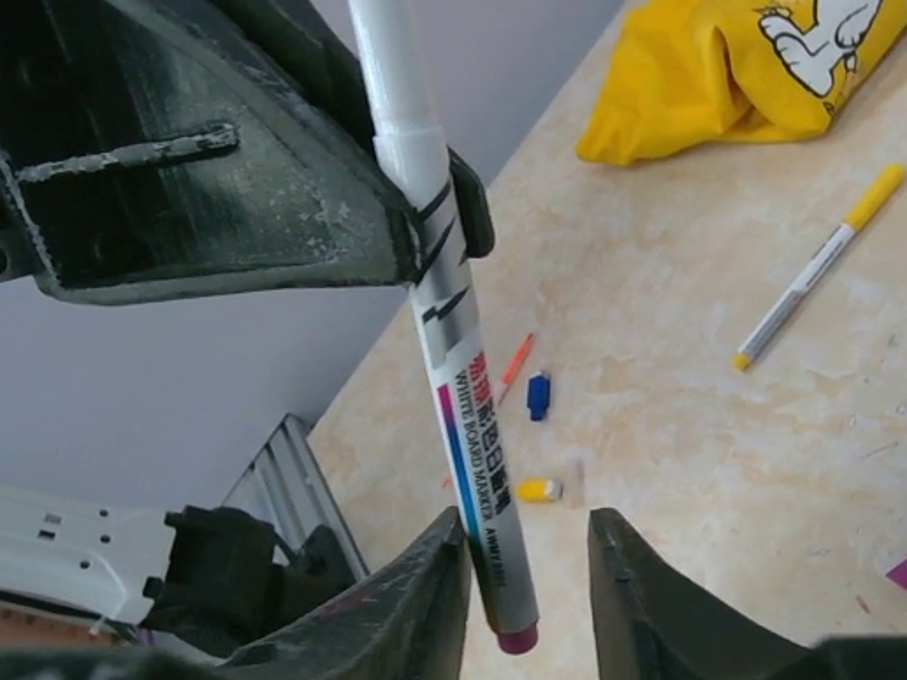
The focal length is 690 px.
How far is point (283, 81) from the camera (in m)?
0.099
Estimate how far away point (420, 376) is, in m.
0.630
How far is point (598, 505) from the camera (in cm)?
42.8
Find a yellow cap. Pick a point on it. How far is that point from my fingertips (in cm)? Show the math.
Where the fingertips would meet: at (532, 521), depth ≈ 14.9 cm
Yellow cap: at (892, 176), depth ≈ 37.9 cm
Forward = object depth − fingertip depth = 37.9 − 14.9 = 23.0 cm
Right of the fingertips ≈ 19.4 cm
Down from the fingertips ≈ -15.9 cm
Straight-line distance = √(forward² + right² + down²) = √(23.0² + 19.4² + (-15.9)²) = 34.0 cm
